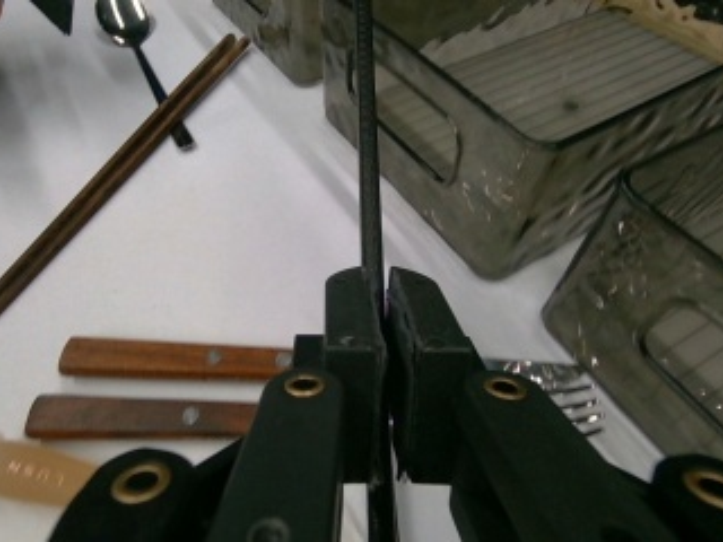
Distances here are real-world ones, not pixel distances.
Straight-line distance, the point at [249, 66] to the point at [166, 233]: 15.2 centimeters.
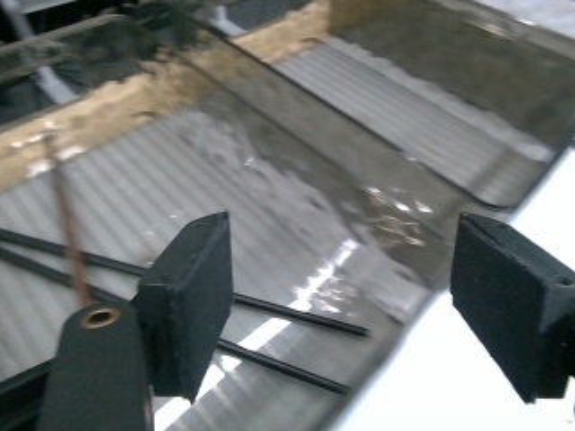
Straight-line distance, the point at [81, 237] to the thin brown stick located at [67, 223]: 1.6 centimeters.
